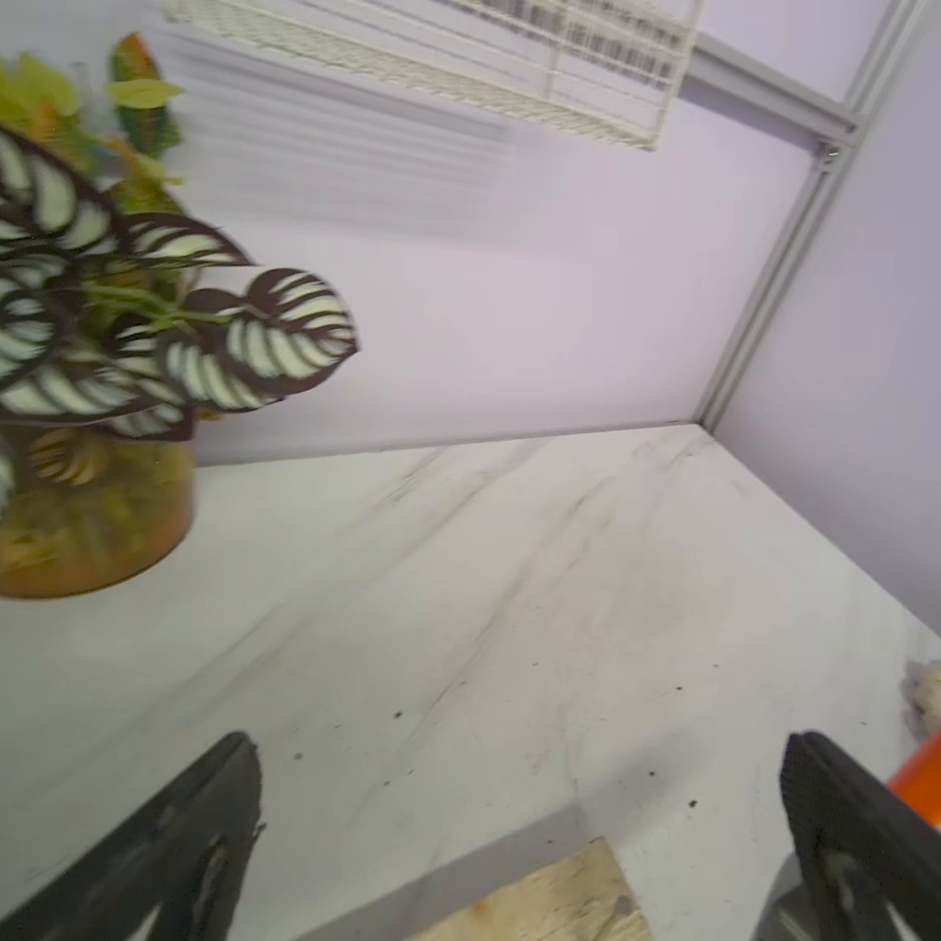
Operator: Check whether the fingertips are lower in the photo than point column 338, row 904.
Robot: No.
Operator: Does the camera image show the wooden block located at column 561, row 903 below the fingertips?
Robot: Yes.
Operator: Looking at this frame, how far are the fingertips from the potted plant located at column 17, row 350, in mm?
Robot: ~209mm.
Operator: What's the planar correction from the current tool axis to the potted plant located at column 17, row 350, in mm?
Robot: 172mm left, 40mm up.
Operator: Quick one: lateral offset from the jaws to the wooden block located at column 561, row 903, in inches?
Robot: 0.6in right.
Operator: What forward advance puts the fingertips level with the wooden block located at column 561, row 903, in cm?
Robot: ~7.4cm.
